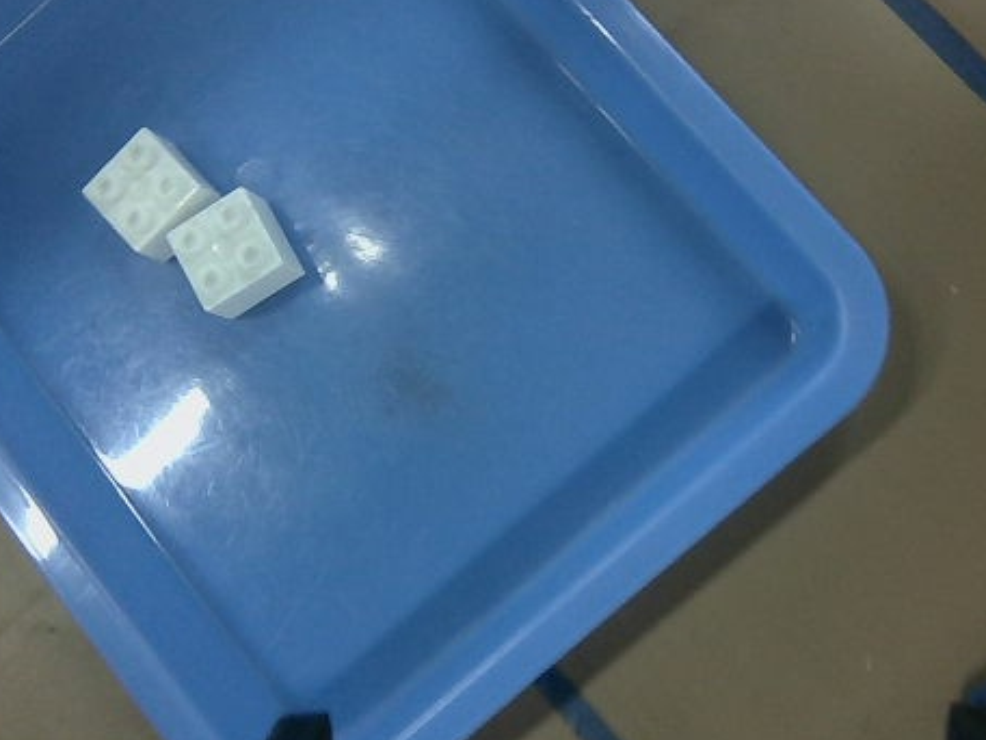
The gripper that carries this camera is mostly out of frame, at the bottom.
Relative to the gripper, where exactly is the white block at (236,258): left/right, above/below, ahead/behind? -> 12.2 cm left; 7.4 cm up; 18.9 cm forward
